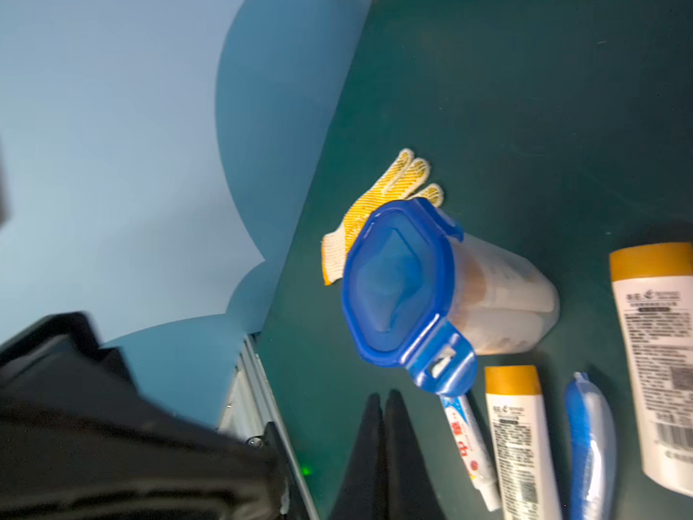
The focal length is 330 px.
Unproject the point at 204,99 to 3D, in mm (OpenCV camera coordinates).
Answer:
(-232, -248, 543)

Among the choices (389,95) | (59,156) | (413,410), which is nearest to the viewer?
(413,410)

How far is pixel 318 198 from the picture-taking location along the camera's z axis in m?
0.593

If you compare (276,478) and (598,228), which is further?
(598,228)

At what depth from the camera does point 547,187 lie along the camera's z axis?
253 millimetres

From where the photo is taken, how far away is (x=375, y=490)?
2.61 inches

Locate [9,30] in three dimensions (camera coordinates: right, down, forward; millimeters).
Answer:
(-423, -271, 431)

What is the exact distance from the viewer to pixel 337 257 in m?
0.490

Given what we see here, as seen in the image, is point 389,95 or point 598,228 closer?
point 598,228

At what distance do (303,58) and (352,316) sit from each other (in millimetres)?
541

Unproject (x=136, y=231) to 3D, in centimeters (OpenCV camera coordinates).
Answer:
(-34.4, -4.7, 57.3)

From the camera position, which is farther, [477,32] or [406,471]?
[477,32]

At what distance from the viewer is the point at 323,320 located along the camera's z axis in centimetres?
50.5

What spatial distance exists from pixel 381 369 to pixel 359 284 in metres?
0.207

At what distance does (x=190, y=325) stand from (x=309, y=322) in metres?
0.274

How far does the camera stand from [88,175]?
519mm

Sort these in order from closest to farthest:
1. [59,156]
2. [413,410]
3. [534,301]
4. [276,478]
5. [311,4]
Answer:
[276,478] → [534,301] → [413,410] → [59,156] → [311,4]

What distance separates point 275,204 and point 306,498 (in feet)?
1.470

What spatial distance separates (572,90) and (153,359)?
74.6 centimetres

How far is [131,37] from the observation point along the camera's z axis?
1.564ft

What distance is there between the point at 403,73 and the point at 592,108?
0.909 feet

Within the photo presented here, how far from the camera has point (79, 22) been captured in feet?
1.475

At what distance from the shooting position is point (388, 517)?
0.209 ft
